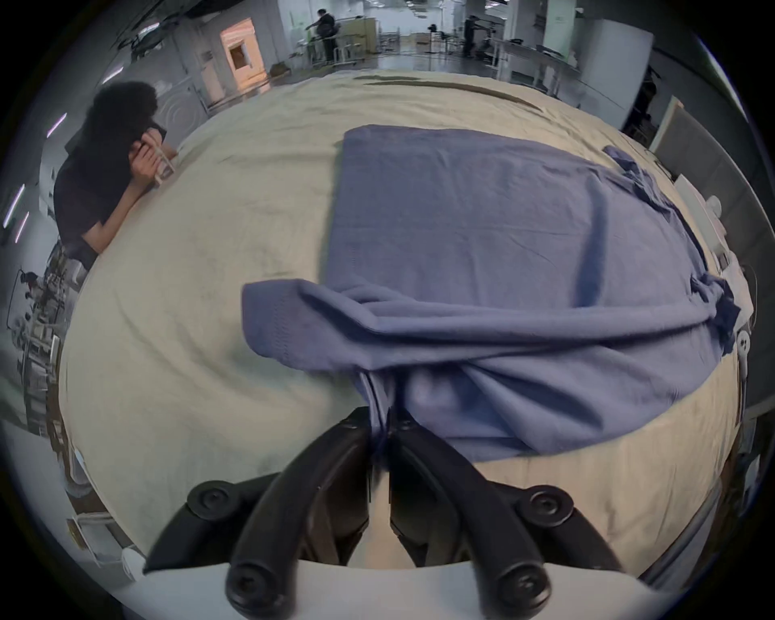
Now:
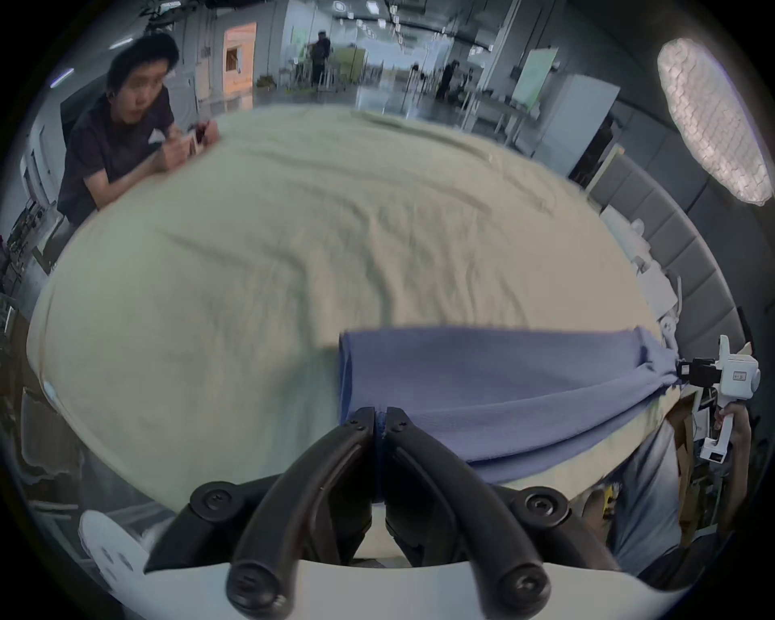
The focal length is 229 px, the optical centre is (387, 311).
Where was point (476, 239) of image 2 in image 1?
[567, 276]
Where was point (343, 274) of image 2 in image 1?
[292, 420]
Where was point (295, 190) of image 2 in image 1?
[241, 221]
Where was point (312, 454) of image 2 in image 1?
on the gripper
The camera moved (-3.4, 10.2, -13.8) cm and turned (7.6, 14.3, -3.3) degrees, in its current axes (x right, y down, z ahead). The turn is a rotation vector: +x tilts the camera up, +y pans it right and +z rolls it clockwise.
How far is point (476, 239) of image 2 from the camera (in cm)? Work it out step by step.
Match in image 1: (567, 276)
Lens distortion: too large to triangulate
Depth ~ 29.6 cm
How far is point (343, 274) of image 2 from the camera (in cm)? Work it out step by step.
Match in image 1: (292, 420)
Lens distortion: too large to triangulate
Depth ~ 21.9 cm
